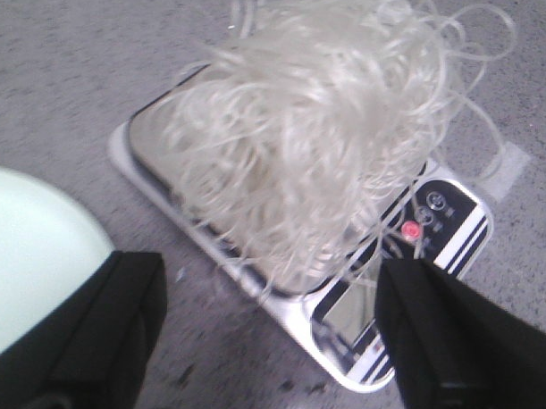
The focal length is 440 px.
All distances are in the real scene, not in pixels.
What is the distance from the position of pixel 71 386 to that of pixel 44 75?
0.273 m

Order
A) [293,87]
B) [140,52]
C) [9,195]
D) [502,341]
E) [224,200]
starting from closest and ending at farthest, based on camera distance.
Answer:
[502,341], [293,87], [224,200], [9,195], [140,52]

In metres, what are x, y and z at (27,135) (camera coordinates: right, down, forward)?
(-0.150, -0.042, 0.269)

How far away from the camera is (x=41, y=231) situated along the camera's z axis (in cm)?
24.2

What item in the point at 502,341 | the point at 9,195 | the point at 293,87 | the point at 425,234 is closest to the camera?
the point at 502,341

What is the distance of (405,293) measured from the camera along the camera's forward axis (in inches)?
3.74

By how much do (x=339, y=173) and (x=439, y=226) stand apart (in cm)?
10.9

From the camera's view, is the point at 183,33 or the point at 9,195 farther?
the point at 183,33

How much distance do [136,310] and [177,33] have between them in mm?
281

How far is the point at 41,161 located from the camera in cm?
26.3

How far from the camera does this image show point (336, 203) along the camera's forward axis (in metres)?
0.204

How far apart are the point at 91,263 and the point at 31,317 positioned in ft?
0.123

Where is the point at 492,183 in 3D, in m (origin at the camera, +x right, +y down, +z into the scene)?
(0.157, -0.015, 0.314)

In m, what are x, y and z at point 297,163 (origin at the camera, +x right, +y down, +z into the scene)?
(0.010, -0.017, 0.181)

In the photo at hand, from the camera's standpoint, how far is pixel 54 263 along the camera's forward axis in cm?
23.9

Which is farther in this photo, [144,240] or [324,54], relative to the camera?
[144,240]

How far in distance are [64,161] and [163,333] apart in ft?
0.391

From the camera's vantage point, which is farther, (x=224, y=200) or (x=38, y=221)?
(x=38, y=221)

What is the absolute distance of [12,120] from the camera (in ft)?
0.891

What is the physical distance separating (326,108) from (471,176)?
185mm

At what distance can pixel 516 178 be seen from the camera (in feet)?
1.048

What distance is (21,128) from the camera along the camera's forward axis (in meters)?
0.270

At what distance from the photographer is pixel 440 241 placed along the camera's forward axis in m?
0.264
